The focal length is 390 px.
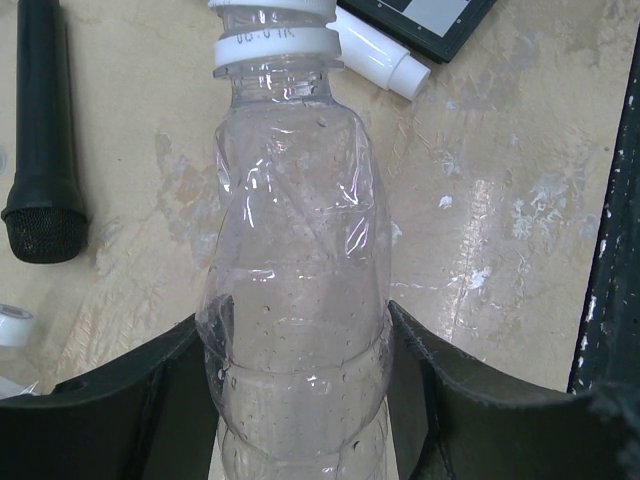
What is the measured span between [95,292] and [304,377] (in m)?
0.261

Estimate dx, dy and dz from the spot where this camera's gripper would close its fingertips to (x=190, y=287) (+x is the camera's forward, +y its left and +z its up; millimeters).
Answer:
(136, 91, -8)

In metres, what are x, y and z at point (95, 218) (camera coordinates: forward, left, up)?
(0.299, 0.179, 0.019)

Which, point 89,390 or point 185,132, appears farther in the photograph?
point 185,132

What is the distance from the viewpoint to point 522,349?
26.0 centimetres

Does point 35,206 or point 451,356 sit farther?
point 35,206

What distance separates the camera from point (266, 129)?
86 mm

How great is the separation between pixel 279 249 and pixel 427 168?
228 millimetres

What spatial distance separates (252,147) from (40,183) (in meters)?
0.253

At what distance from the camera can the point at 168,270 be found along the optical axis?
28.8cm

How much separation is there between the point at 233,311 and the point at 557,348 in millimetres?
252

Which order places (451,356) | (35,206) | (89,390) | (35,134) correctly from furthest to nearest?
(35,134), (35,206), (451,356), (89,390)

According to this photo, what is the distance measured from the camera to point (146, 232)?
294mm

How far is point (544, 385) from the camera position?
0.838 feet

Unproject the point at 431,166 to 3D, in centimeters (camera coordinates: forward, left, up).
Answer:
(28.8, -7.8, 5.7)

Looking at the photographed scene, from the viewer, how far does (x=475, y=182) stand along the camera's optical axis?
28.4 centimetres

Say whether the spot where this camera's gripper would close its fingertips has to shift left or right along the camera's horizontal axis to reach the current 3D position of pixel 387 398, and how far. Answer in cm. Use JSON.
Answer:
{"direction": "right", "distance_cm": 2.8}

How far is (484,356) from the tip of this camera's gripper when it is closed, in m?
0.169

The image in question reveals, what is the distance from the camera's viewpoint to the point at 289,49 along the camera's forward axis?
83mm

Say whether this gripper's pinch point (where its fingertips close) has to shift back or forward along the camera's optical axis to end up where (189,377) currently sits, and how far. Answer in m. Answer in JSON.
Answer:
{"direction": "back", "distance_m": 0.051}

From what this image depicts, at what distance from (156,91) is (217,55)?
0.268m

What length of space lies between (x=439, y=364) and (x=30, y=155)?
0.312 m

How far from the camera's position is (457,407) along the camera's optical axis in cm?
6.3

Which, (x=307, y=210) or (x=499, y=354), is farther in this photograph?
(x=499, y=354)

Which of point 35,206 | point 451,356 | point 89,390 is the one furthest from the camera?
point 35,206

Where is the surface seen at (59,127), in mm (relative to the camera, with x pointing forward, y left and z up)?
(289, 200, 87)

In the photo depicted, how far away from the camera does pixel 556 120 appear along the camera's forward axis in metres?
0.288
